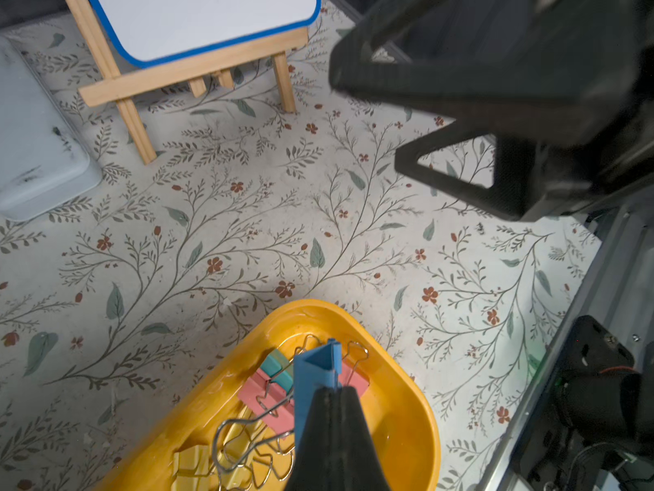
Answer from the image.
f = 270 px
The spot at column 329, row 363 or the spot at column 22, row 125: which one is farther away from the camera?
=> The spot at column 22, row 125.
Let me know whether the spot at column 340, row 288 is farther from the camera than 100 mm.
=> Yes.
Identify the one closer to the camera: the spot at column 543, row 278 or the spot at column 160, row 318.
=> The spot at column 160, row 318.
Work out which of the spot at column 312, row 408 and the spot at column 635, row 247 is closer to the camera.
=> The spot at column 312, row 408.
